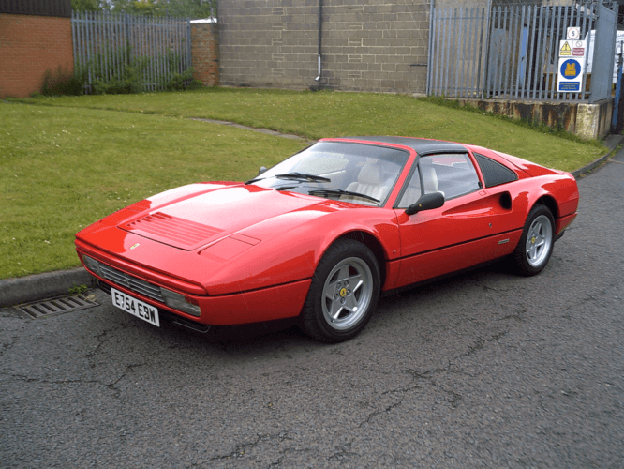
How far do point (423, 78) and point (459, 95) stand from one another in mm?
1583

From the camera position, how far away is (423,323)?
414 centimetres

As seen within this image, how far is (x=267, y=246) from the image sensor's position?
132 inches

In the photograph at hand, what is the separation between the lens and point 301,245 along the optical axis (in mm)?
3428

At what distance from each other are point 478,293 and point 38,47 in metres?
17.4

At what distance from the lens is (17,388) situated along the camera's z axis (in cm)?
304

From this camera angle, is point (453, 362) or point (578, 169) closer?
point (453, 362)

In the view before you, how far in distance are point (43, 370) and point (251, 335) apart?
116 cm

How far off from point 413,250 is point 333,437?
172 centimetres

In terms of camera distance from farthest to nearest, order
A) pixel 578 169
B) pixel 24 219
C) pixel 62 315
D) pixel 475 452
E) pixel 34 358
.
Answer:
pixel 578 169 → pixel 24 219 → pixel 62 315 → pixel 34 358 → pixel 475 452

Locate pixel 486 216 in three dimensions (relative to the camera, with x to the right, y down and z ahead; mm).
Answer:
(1397, -146, 4676)

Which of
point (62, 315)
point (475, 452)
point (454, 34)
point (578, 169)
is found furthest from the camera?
point (454, 34)

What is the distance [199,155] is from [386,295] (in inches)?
236

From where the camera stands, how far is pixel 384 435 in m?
2.71

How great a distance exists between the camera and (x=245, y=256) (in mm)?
3268

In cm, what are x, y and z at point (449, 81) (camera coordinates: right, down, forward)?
(427, -476, 1817)

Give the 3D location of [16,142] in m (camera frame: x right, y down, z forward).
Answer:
(-4.48, -1.40, 8.86)

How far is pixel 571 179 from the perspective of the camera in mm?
5738

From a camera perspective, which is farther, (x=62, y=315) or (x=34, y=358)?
(x=62, y=315)

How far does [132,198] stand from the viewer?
689 centimetres

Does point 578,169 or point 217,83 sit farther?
point 217,83

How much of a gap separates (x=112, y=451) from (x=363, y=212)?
208cm

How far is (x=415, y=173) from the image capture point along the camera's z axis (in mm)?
4340
